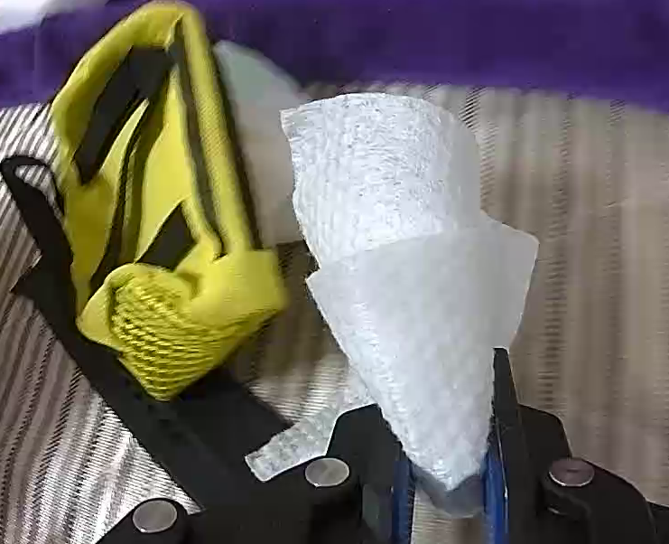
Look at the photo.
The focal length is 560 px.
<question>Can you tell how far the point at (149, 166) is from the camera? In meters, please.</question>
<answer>0.141 m or so.</answer>
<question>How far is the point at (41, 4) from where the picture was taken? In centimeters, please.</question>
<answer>Approximately 22.1 cm.</answer>
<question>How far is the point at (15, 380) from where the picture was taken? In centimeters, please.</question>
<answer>The depth is 17.4 cm.</answer>
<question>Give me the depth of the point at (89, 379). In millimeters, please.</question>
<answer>The depth is 163 mm.</answer>
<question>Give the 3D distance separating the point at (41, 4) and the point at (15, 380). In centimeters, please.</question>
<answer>17.2 cm</answer>
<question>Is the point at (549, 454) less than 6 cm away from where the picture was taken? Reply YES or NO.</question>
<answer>NO</answer>
